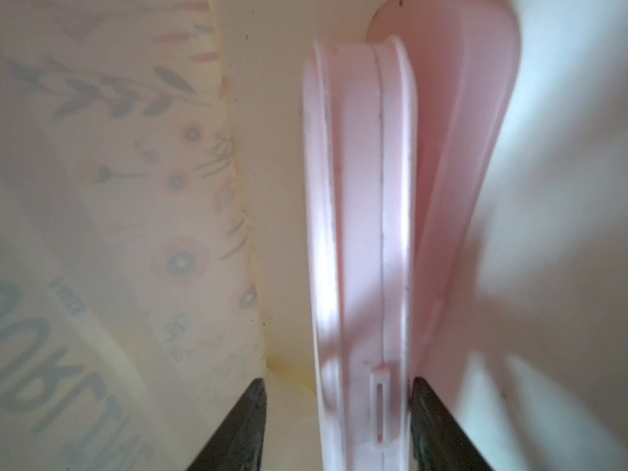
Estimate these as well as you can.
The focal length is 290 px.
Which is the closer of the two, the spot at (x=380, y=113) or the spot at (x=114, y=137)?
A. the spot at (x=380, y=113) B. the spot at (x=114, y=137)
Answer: A
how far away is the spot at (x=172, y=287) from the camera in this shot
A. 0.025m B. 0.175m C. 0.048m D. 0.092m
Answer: B
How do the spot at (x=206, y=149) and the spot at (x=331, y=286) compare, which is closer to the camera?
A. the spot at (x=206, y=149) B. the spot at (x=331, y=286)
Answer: B
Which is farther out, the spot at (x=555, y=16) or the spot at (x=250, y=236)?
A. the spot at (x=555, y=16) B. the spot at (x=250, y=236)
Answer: B
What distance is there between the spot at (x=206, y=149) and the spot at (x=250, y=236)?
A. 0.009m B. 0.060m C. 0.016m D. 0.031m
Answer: B
